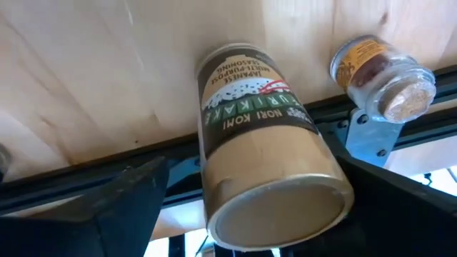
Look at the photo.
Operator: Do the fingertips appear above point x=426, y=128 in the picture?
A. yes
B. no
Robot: B
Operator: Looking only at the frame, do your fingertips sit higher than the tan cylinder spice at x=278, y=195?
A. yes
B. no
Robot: A
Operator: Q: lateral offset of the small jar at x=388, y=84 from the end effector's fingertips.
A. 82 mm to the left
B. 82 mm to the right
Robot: B
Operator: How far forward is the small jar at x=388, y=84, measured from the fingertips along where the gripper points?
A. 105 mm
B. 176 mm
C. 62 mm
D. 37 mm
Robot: D
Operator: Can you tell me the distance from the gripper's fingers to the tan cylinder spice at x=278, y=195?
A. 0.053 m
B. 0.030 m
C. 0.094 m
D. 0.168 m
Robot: B
